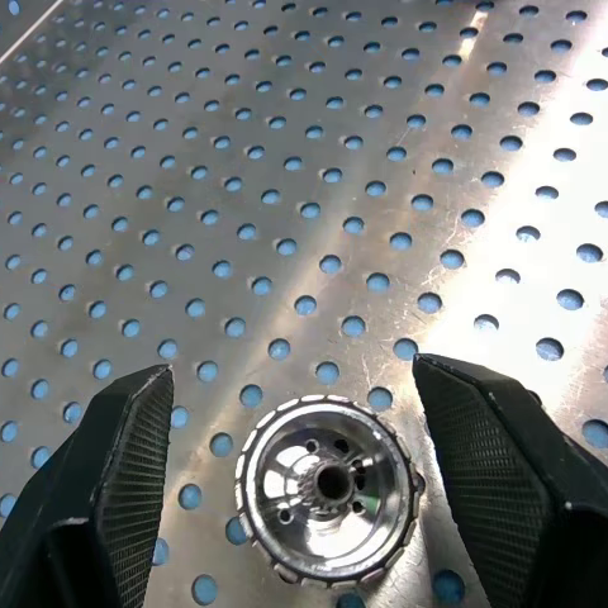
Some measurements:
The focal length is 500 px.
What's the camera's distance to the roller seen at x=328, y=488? 11.0 cm.
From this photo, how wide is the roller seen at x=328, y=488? Somewhere near 3.9 cm.
